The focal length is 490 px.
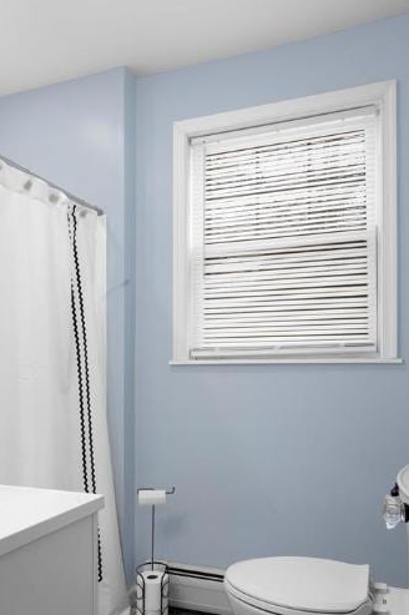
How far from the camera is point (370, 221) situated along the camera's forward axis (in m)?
2.13

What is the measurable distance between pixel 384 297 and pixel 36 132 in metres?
1.92

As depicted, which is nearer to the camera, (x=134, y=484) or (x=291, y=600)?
(x=291, y=600)

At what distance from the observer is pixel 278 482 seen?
2.08 metres

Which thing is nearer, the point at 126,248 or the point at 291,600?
the point at 291,600

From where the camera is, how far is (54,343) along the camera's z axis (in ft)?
6.71

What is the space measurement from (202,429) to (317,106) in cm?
151

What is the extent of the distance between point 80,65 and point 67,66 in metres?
0.06

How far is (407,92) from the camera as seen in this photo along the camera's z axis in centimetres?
210

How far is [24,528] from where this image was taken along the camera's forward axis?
78 cm

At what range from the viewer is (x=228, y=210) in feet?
7.84

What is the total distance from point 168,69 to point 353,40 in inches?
33.8

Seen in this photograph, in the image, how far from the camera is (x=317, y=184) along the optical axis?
2248 millimetres

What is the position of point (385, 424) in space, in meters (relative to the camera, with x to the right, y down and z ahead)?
(0.74, 0.48, 1.95)

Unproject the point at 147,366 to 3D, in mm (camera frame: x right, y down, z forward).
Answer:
(-275, 292, 2391)

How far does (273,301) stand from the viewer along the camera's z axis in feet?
7.39

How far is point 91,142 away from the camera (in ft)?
8.27

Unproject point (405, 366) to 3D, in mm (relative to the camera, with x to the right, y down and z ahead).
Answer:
(819, 242, 1967)

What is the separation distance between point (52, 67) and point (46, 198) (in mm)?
828

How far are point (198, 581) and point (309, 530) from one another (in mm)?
569
